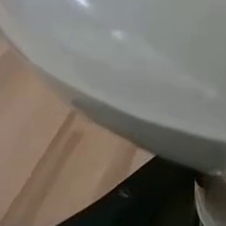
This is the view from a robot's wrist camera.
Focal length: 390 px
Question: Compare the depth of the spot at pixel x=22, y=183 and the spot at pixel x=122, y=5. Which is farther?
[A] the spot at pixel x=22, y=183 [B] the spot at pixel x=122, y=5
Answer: [A] the spot at pixel x=22, y=183

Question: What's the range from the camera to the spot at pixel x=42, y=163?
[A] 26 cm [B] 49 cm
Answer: [A] 26 cm

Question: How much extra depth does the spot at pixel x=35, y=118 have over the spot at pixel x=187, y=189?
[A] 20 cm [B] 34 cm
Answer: [A] 20 cm

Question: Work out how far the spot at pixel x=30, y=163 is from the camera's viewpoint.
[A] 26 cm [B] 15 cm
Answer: [A] 26 cm

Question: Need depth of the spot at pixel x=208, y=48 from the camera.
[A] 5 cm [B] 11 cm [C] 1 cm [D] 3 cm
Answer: [A] 5 cm

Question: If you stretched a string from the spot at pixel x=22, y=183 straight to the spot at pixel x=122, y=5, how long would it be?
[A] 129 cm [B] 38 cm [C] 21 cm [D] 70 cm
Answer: [C] 21 cm

